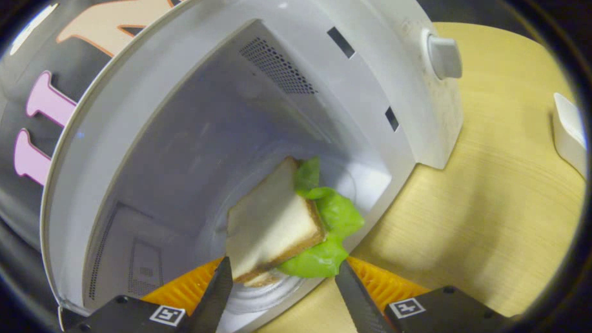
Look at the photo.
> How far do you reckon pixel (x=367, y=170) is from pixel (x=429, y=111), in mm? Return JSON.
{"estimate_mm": 93}
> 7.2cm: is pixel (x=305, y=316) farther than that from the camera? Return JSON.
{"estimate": true}
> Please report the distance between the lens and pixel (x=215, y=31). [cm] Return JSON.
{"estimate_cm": 6.8}
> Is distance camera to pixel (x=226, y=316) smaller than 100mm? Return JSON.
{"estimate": false}
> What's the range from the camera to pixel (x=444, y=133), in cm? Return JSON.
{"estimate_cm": 14.9}
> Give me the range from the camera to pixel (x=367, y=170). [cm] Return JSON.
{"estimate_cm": 20.0}
